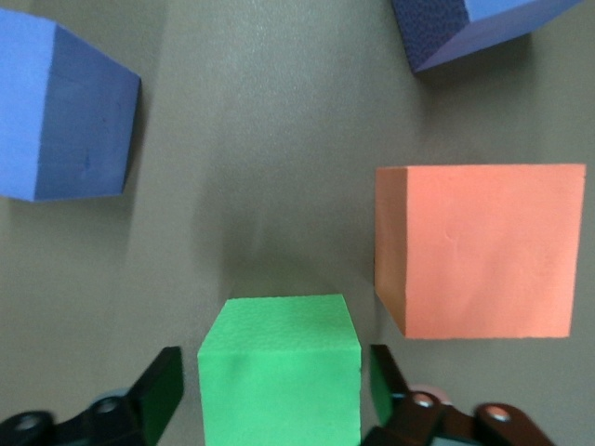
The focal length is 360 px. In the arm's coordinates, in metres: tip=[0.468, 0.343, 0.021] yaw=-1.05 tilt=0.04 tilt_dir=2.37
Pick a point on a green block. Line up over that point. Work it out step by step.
Green block: at (280, 373)
Going straight down, the gripper lands at: (275, 355)
Error right in the image ~ 0.005 m
Error up in the image ~ 0.011 m (measured in the arm's xy plane; from this camera angle, the point appears below the landing spot)
Image right, in the arm's axes = (cos(yaw), sin(yaw)) = (cos(-1.05), sin(-1.05)) = (0.498, -0.867)
Image up, in the arm's axes = (-sin(yaw), cos(yaw)) = (0.867, 0.498)
Move = error right * image right + error up * image up = 0.005 * (0.498, -0.867) + 0.011 * (0.867, 0.498) = (0.012, 0.001) m
Target = tip + move = (0.468, 0.343) + (0.012, 0.001) = (0.480, 0.344) m
Length of the move = sqrt(0.012**2 + 0.001**2) = 0.012 m
Already lined up (within 0.02 m)? 0.012 < 0.02, so yes
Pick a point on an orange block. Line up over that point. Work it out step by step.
Orange block: at (479, 252)
Going straight down, the gripper lands at: (275, 355)
Error right in the image ~ 0.076 m
Error up in the image ~ 0.053 m
Image right, in the arm's axes = (cos(yaw), sin(yaw)) = (cos(-1.05), sin(-1.05)) = (0.498, -0.867)
Image up, in the arm's axes = (-sin(yaw), cos(yaw)) = (0.867, 0.498)
Move = error right * image right + error up * image up = 0.076 * (0.498, -0.867) + 0.053 * (0.867, 0.498) = (0.084, -0.039) m
Target = tip + move = (0.468, 0.343) + (0.084, -0.039) = (0.552, 0.304) m
Length of the move = sqrt(0.084**2 + (-0.039)**2) = 0.093 m
Already lined up (within 0.02 m)? 0.093 >= 0.02, so no
